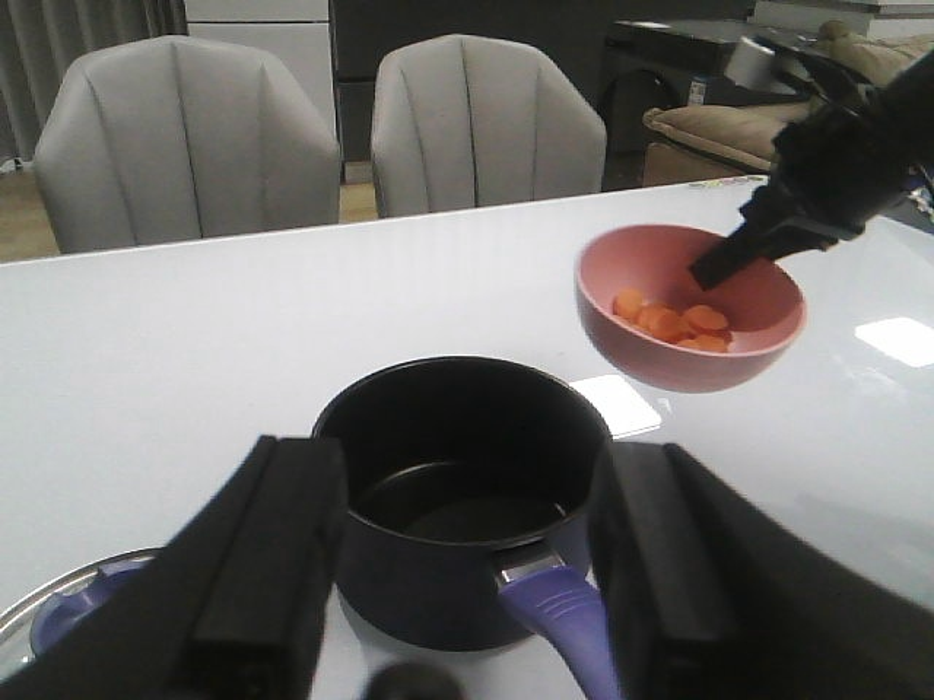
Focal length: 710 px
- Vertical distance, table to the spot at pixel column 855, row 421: 0.0 inches.
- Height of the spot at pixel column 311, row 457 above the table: 10.6 inches.
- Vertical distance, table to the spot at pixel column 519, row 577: 3.0 inches.
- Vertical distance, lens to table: 13.2 inches.
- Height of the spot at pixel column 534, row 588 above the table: 3.2 inches.
